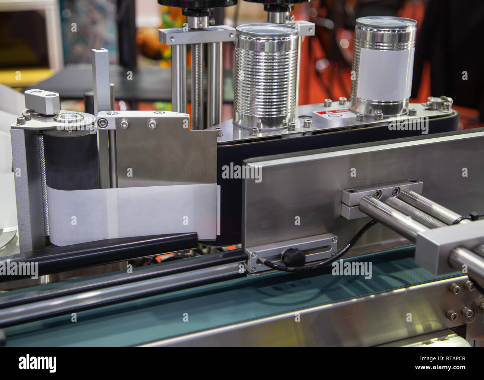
<question>Give me the width of the ribbed metal can @ (265,75), please.</question>
<answer>Roughly 3 in.</answer>
<question>Determine the distance from the ribbed metal can @ (265,75) to the black cable @ (321,262).</question>
<answer>Roughly 8 in in a straight line.</answer>
